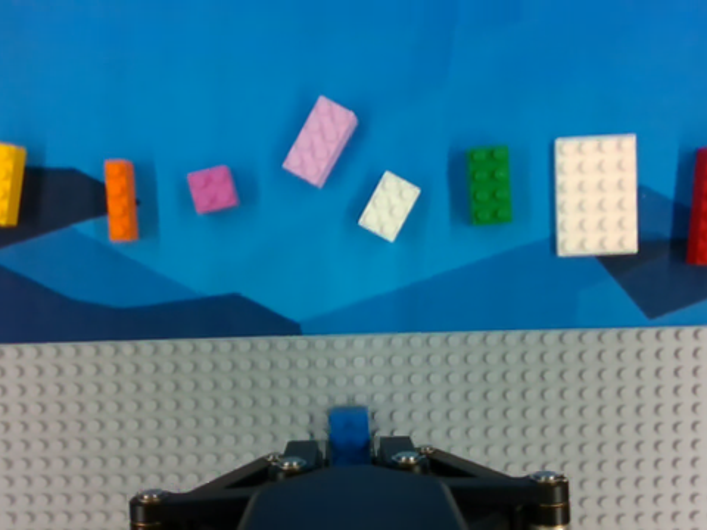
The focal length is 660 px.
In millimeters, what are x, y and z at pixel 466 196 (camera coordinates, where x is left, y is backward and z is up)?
(-47, -279, 29)

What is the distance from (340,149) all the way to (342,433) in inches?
4.62

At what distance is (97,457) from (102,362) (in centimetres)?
4.1

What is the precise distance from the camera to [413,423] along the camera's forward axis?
0.284 m

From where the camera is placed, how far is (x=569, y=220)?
277mm

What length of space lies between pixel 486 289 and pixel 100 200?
0.545 ft

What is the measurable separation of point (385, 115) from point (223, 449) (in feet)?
0.517

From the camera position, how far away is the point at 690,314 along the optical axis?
0.282 meters

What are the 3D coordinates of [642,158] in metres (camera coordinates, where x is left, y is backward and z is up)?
(-0.121, -0.278, 0.044)

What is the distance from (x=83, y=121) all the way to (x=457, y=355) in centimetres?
18.4

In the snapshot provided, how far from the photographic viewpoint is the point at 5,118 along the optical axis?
277 millimetres

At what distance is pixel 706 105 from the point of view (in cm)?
27.7

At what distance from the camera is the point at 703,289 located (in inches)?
11.08

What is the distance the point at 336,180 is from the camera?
0.915 ft

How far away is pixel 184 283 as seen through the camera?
0.281 m

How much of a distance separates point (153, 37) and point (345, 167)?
94 mm

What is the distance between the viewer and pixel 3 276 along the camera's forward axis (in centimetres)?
28.1

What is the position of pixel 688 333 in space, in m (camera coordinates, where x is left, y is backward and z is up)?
(-0.142, -0.281, -0.029)
